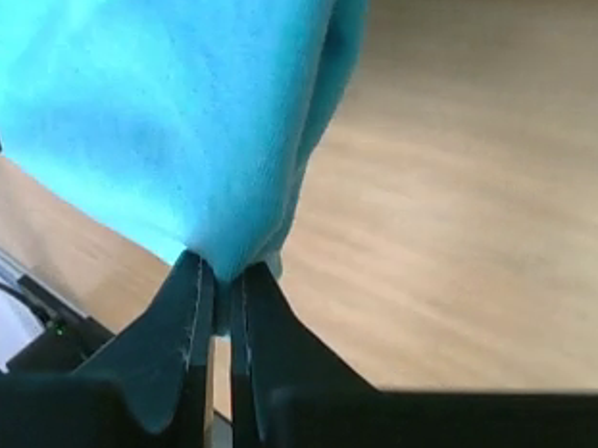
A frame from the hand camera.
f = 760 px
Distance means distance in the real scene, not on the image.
Distance of pixel [527, 316] relative to pixel [249, 229]? -> approx. 9.7 cm
Distance of pixel [343, 60] relative to pixel [129, 35]? -> approx. 6.1 cm
Distance of pixel [341, 256] relative to pixel [231, 179]? -> approx. 10.7 cm
